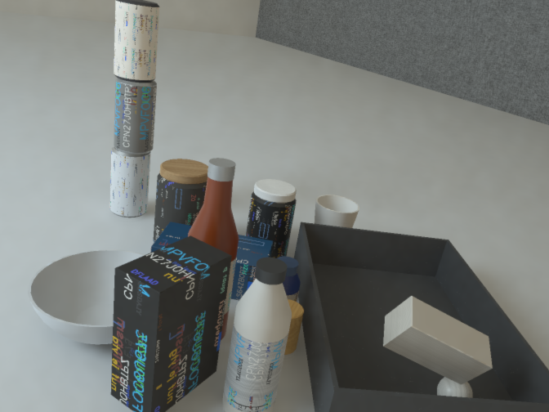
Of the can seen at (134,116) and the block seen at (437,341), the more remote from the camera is the can.
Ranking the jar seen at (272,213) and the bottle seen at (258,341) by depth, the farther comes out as the jar.
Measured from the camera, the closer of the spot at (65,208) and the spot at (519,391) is the spot at (519,391).
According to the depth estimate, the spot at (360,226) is 1.038 m from the camera.
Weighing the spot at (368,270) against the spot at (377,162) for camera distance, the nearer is the spot at (368,270).
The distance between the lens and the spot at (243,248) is 0.745 m.
